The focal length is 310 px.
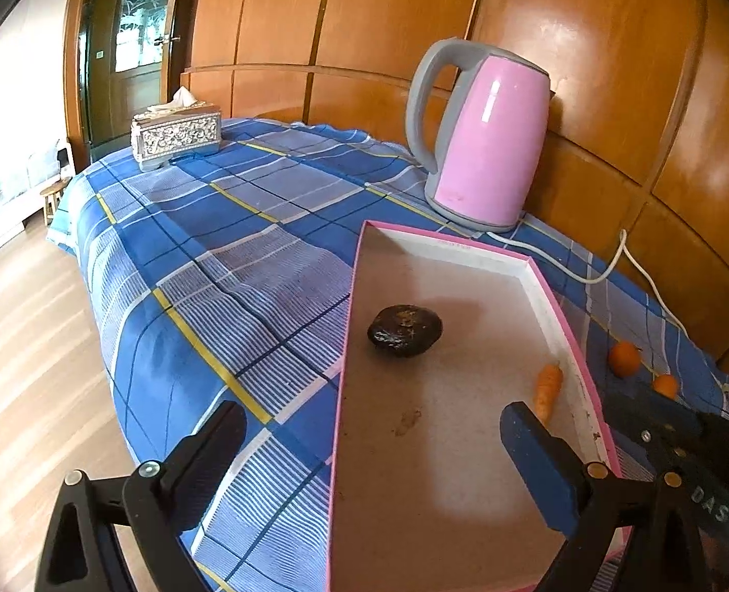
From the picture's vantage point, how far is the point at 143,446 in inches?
7.69

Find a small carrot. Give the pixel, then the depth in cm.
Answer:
(546,390), 19.7 cm

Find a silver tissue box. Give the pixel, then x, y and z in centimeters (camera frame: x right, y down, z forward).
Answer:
[176, 131], at (-33.0, -29.1, 41.7)

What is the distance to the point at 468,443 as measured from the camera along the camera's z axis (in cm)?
17.1

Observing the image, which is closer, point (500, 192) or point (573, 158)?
point (500, 192)

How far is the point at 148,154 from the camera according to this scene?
40.5 centimetres

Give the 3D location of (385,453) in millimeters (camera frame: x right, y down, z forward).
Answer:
(12, 90, 161)

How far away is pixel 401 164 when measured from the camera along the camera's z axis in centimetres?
52.6

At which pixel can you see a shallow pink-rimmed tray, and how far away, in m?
(557, 309), 0.248 m

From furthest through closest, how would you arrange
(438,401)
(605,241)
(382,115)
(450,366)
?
(382,115) > (605,241) > (450,366) > (438,401)

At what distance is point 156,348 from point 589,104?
0.650 meters

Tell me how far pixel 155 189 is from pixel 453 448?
48.9 cm

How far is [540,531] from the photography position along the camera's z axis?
4.98 inches

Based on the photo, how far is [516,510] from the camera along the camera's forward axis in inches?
5.44

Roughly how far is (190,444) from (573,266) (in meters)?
0.481

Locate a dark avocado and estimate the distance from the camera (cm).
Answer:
(404, 330), 19.9 cm

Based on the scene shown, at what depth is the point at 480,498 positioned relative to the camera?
0.475 feet

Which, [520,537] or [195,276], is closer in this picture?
[520,537]

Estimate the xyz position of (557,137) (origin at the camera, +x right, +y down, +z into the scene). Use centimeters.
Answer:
(32.5, -27.6, 40.8)

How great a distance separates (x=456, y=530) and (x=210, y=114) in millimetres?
645

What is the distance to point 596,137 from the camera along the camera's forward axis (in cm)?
36.0

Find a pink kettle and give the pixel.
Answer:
(486, 142)
